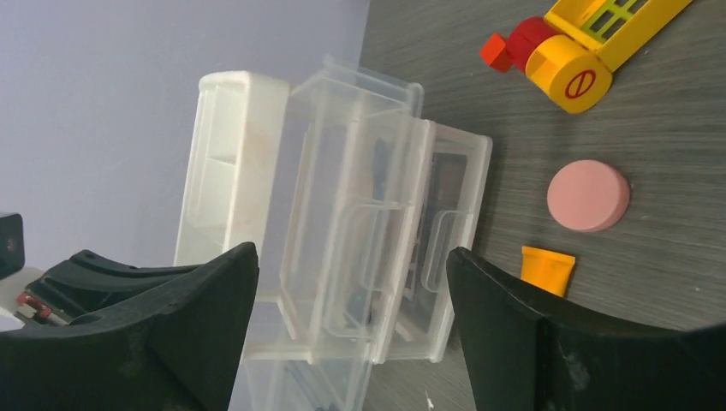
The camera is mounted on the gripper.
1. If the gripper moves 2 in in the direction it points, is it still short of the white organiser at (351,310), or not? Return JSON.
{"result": true}
